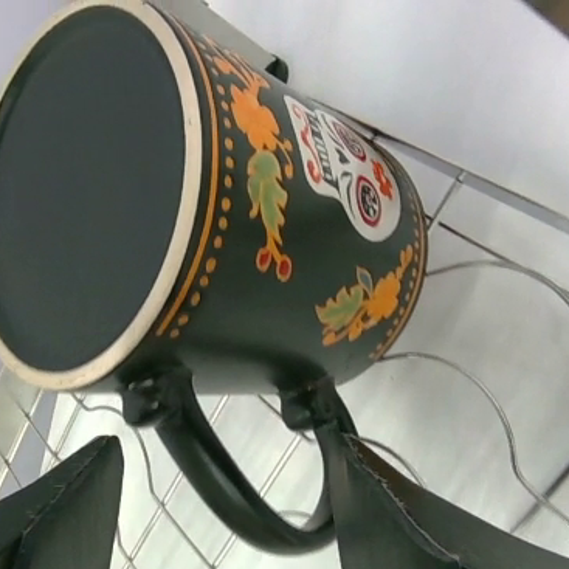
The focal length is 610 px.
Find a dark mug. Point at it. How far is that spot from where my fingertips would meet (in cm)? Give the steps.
Where the fingertips would meet: pixel (224, 451), depth ~ 14.9 cm
Dark mug: pixel (186, 228), depth ~ 12.6 cm
Ahead = object depth - fingertip depth = 12.6 - 14.9 = -2.3 cm
Right of the fingertips ~ -0.8 cm
Down from the fingertips ~ -4.9 cm
Straight-line distance = sqrt(ahead**2 + right**2 + down**2) = sqrt((-2.3)**2 + (-0.8)**2 + (-4.9)**2) = 5.5 cm
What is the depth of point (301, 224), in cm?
14.7
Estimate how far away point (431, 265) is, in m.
0.26
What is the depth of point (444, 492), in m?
0.25
